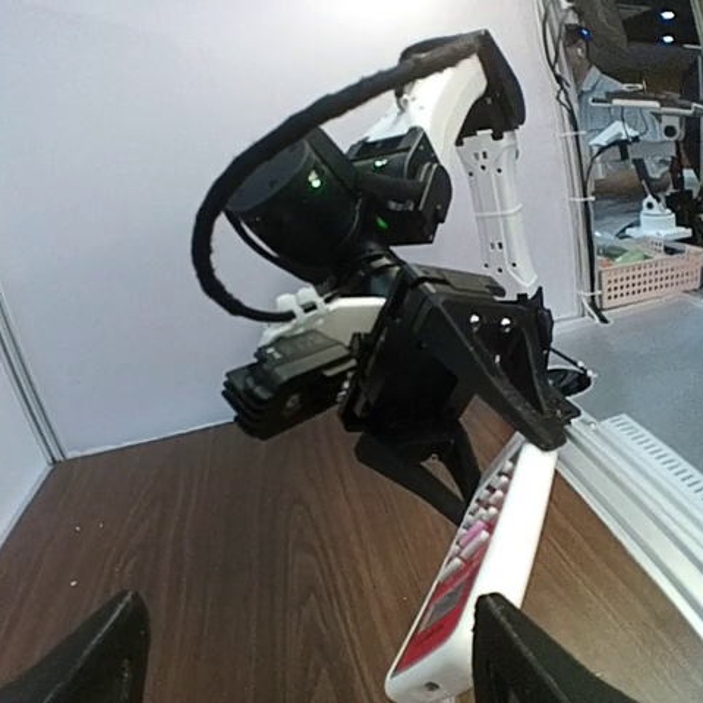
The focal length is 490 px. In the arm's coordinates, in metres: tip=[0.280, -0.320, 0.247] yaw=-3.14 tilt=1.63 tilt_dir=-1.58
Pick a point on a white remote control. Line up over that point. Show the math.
White remote control: pixel (491, 552)
Where the gripper would land: below the image
Error right in the image: about 0.049 m
Error up in the image: about 0.040 m
Image right, in the arm's axes = (cos(yaw), sin(yaw)) = (cos(-3.14), sin(-3.14)) = (-1.000, -0.002)
Image up, in the arm's axes = (-sin(yaw), cos(yaw)) = (0.002, -1.000)
Move = error right * image right + error up * image up = 0.049 * (-1.000, -0.002) + 0.040 * (0.002, -1.000) = (-0.049, -0.040) m
Goal = tip + move = (0.280, -0.320) + (-0.049, -0.040) = (0.231, -0.360) m
Distance to move = sqrt((-0.049)^2 + (-0.040)^2) = 0.063 m
Lined up before the move (within 0.02 m)? 0.063 >= 0.02, so no
